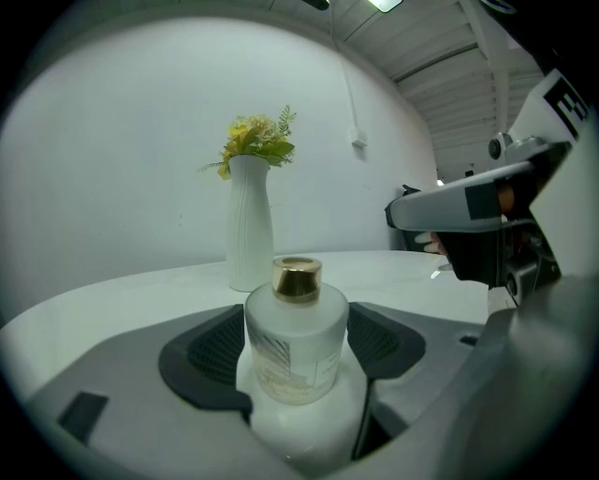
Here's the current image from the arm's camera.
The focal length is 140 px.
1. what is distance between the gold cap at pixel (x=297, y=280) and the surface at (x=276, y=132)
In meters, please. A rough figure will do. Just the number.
0.25
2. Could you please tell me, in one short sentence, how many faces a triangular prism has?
A triangular prism has five faces.
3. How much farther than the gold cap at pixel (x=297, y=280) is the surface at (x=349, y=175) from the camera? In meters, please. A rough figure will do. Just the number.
0.59
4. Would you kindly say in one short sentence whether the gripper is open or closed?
The gripper is partly open, with its jaws on either side of a bottle.
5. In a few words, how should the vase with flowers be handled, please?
Gently, keeping it upright.
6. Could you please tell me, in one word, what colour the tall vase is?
White
